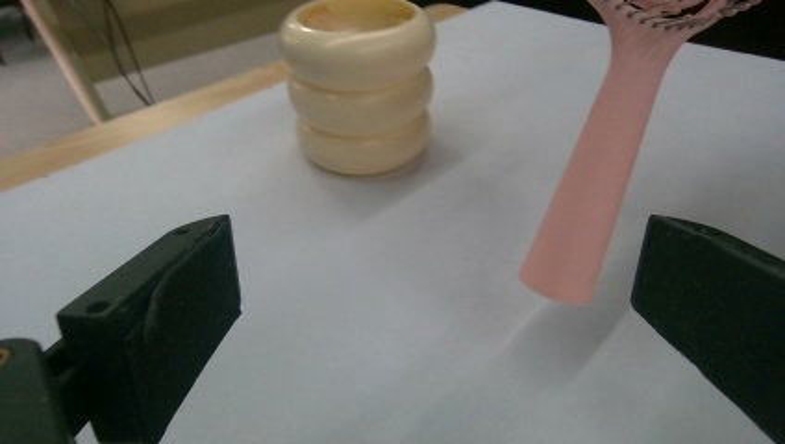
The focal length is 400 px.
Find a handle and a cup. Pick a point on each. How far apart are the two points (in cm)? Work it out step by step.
Handle: pixel (593, 185), depth ≈ 16.1 cm
Cup: pixel (360, 87), depth ≈ 24.5 cm
Difference in the image plane ≈ 12.1 cm
Depth difference = 24.5 − 16.1 = 8.4 cm
Straight-line distance = √(difference in the image plane² + depth difference²) = √(12.1² + 8.4²) = 14.7 cm
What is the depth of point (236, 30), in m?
1.405
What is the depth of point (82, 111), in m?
1.824
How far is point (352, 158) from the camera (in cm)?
27.7
